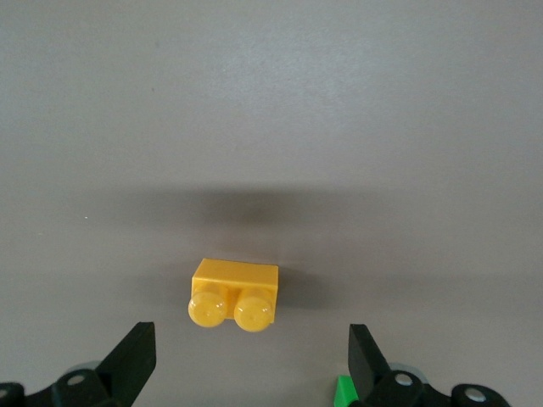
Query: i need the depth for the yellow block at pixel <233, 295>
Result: 23.4cm, roughly.
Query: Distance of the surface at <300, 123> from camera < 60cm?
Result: yes
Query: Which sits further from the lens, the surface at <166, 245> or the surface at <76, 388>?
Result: The farther one is the surface at <166, 245>.
